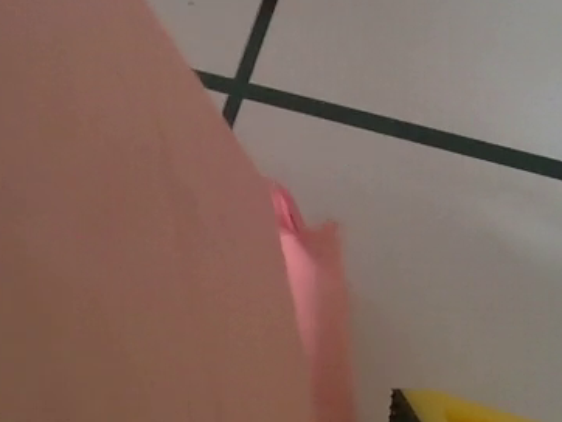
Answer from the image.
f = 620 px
How far back from the lens is the surface at (429, 5)? Reply in plain English. Answer: Depth: 0.136 m.
Distance between the surface at (461, 6) and the surface at (435, 255) please
Reply in plain English. Answer: Straight line: 0.055 m.
how far away is the surface at (314, 401) from the camera in this shot
Reply in plain English. Answer: I'd estimate 0.124 m.
does the camera sit more than 0.06 m from the surface at (461, 6)
True or false? Answer: True.
Determine whether the surface at (376, 317) is located at a distance greater than 0.26 m from the camera. True or false? Answer: False.
depth from camera for the surface at (494, 25)
Reply in plain English. Answer: Estimated at 0.132 m.
